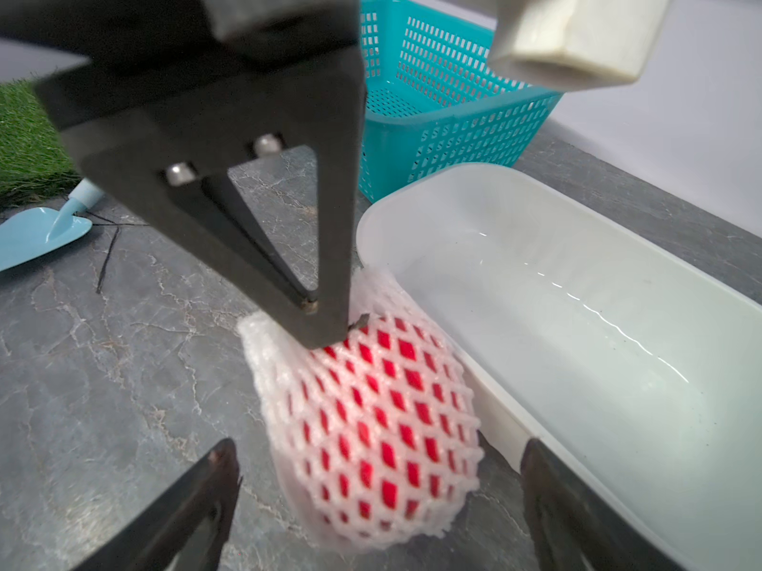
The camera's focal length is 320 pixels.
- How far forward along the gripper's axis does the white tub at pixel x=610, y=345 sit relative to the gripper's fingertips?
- 122 mm.
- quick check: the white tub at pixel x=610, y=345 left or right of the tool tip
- Right.
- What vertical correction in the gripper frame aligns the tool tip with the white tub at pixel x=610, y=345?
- 54 mm down.
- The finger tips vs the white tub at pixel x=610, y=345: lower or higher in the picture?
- Lower.
